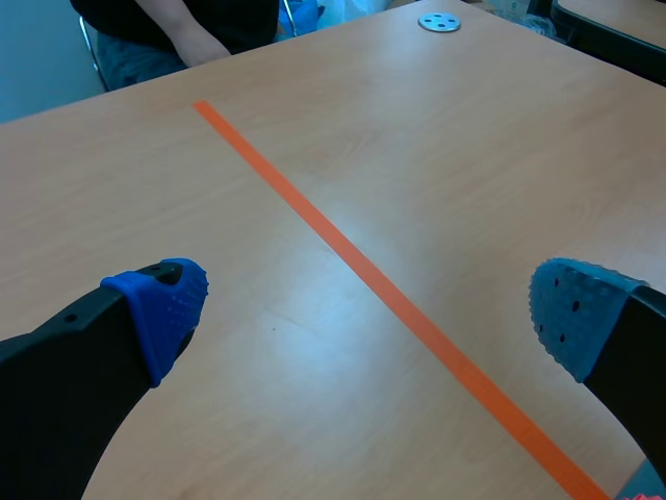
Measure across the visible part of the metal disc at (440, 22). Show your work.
Real span ≈ 7.2 cm
Edges: (418, 22), (460, 22)
Apparent span = 460 - 418 = 42 px
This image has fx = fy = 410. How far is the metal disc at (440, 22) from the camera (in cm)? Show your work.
Distance from the camera = focal length × real span / apparent span = 410 × 7.2 / 42 = 70.3 cm
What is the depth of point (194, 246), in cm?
38.1
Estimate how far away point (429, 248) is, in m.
0.389
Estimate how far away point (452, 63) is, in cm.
60.5
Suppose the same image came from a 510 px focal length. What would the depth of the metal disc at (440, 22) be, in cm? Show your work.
Distance from the camera = focal length × real span / apparent span = 510 × 7.2 / 42 = 87.4 cm
